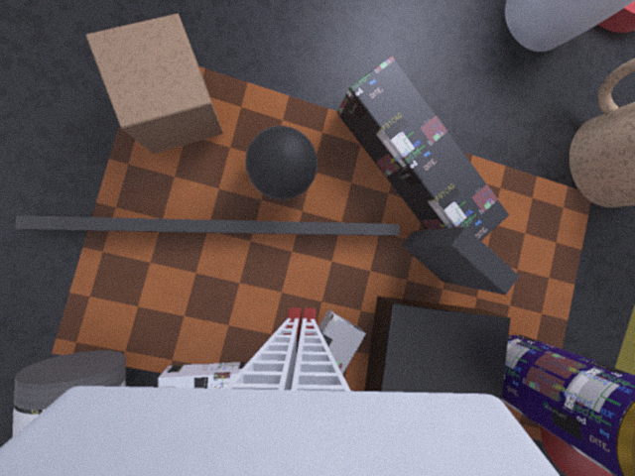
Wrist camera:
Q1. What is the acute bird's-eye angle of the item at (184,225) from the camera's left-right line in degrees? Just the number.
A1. 1

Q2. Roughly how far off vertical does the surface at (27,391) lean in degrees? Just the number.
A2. 70

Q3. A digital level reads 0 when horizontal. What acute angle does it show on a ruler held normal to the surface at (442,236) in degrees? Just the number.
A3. 0

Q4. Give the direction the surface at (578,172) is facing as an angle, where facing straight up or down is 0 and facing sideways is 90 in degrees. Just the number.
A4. 90

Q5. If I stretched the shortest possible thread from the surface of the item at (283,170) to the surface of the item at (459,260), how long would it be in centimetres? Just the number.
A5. 10.2

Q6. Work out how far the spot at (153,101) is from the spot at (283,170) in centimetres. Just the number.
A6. 9.5

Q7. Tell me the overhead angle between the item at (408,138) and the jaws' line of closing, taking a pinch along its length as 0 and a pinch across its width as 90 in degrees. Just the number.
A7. 50

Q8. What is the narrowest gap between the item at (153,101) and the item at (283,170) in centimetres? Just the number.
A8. 3.0

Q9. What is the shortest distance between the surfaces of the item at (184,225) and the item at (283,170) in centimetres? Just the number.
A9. 1.8

